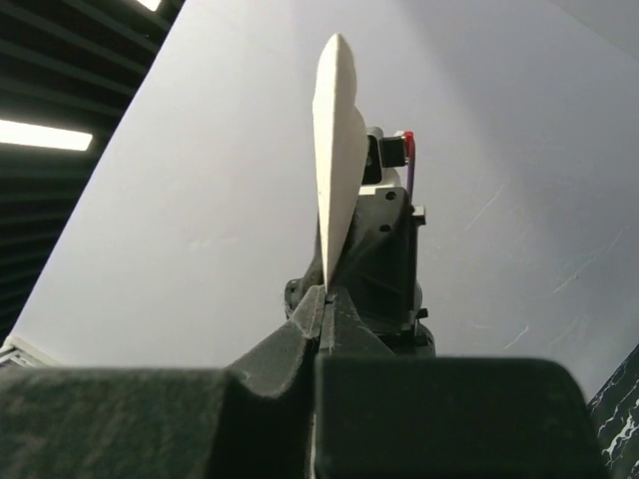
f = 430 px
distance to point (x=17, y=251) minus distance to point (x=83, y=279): 2102 mm
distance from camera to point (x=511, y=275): 721 mm
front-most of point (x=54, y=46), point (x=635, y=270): point (x=635, y=270)
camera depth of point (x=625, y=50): 645 mm
